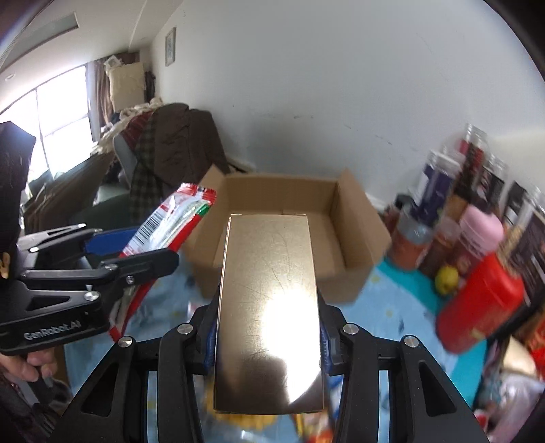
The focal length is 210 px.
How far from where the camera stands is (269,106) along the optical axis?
2.373ft

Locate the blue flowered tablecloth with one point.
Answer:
(385, 306)

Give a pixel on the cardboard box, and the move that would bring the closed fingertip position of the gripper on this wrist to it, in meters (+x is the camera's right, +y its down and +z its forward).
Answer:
[354, 238], offset (0.135, -0.027, 0.185)

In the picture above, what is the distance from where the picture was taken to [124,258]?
3.94 inches

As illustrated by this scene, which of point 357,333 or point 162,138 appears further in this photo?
point 162,138

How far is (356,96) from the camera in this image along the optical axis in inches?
17.75

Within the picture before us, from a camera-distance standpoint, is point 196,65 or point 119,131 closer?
point 196,65

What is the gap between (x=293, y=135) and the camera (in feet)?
2.29

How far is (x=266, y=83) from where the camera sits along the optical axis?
0.68m

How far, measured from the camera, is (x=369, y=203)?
0.28 metres

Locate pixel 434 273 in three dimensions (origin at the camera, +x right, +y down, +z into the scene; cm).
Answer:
(33.5, 8.2, 32.0)

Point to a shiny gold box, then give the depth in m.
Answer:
(268, 306), 0.086 m

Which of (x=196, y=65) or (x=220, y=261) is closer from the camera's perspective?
(x=220, y=261)

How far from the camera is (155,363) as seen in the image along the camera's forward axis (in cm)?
6.1

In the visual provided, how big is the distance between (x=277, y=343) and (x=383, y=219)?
1.585 feet

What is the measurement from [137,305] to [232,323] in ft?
0.26

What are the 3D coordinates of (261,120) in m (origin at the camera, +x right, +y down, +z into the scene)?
(-0.031, -0.470, 0.793)

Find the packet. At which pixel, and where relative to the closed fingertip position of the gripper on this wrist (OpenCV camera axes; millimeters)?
(170, 224), offset (-73, -42, 11)

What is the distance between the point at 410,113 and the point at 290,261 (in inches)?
20.31

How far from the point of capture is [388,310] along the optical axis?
0.28 m

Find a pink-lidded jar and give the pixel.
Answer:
(480, 232)

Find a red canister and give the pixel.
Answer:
[480,306]

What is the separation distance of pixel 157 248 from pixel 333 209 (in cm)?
37.3
